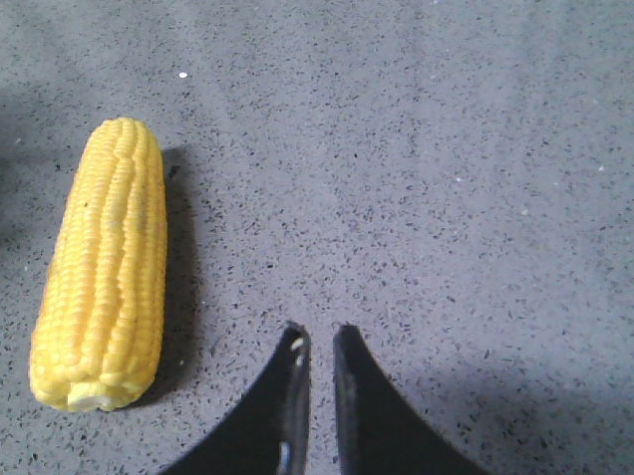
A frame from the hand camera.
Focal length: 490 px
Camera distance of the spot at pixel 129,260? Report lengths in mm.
211
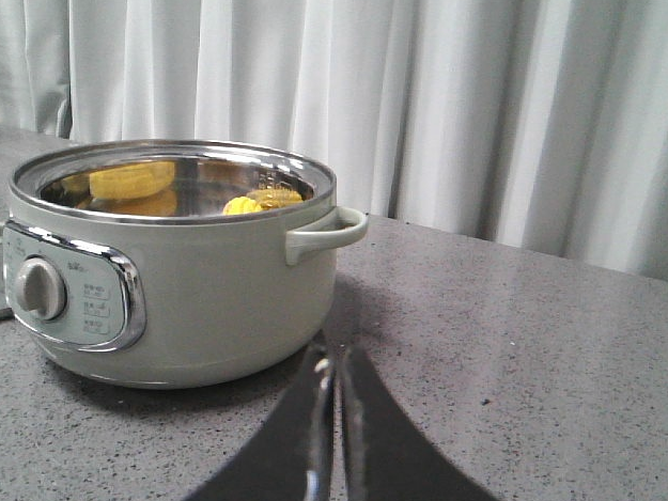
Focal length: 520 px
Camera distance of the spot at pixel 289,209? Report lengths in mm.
345
